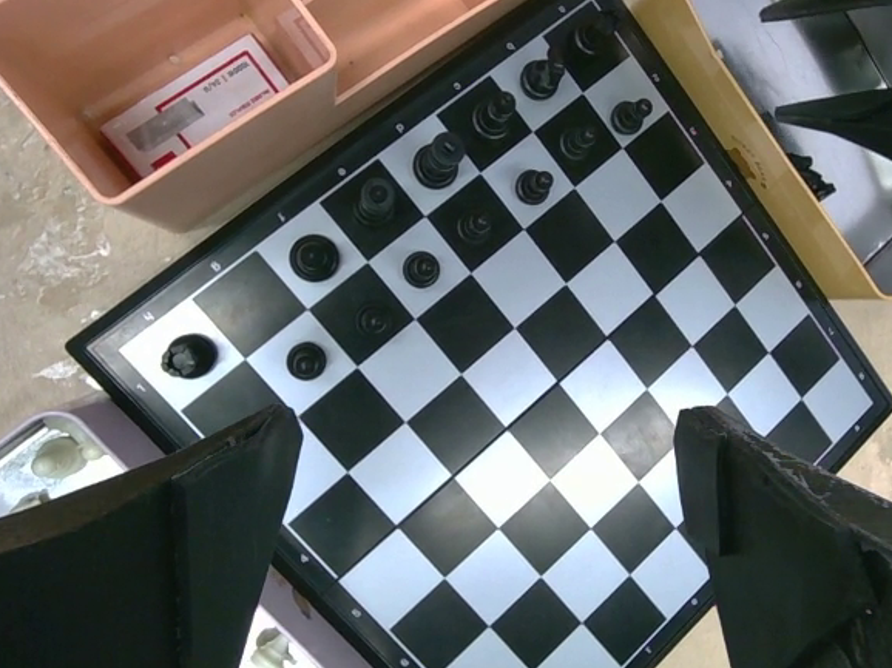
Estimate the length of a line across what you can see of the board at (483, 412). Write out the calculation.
Real size ≈ 27.7 cm
Edges: (278, 565), (760, 207)
Apparent size = sqrt((760 - 278)^2 + (565 - 207)^2) = 600 px
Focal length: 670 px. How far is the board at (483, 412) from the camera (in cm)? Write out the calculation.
Depth = focal length * real size / apparent size = 670 * 27.7 / 600 = 30.9 cm
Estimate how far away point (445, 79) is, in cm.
28.9
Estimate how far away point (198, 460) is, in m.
0.105
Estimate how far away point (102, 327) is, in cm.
25.3
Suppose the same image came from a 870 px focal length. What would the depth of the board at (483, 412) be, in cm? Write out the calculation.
Depth = focal length * real size / apparent size = 870 * 27.7 / 600 = 40.2 cm
